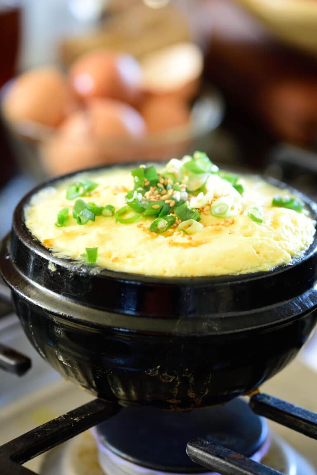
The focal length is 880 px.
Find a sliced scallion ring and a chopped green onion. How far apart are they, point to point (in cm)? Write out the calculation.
Sliced scallion ring: at (288, 203), depth ≈ 41.0 cm
Chopped green onion: at (200, 165), depth ≈ 41.4 cm
Gap across the image ≈ 4.4 cm
Depth gap = 41.4 − 41.0 = 0.4 cm
Total distance = √(gap across the image² + depth gap²) = √(4.4² + 0.4²) = 4.4 cm
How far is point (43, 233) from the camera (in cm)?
38.5
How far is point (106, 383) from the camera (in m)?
0.38
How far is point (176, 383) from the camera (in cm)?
36.7
